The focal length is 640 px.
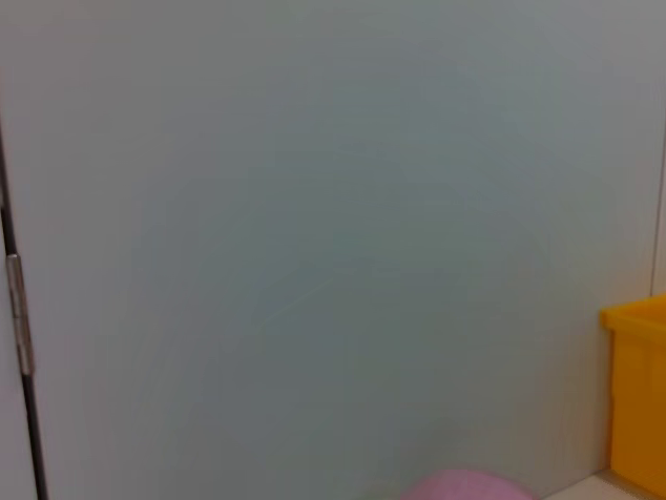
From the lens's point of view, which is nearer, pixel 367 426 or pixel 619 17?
pixel 367 426

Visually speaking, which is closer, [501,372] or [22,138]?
[22,138]

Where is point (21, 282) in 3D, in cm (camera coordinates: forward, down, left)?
(23.0, 1.2, 11.2)

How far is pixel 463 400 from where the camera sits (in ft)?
1.21

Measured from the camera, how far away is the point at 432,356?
1.144 ft

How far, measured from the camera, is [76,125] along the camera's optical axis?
231 mm

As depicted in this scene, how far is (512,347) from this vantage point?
1.258 feet

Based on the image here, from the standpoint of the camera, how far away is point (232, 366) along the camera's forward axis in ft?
0.93

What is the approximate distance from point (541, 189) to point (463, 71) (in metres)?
0.09

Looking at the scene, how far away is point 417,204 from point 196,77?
12.9cm

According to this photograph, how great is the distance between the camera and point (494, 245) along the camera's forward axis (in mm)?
361

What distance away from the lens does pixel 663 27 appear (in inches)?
16.40

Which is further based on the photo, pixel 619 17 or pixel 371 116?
pixel 619 17

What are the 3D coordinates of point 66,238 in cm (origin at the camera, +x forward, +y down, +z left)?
(23.6, -0.4, 9.8)

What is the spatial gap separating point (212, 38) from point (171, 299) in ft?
0.35

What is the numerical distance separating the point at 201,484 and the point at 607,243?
292 millimetres

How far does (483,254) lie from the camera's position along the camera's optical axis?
35.8 cm
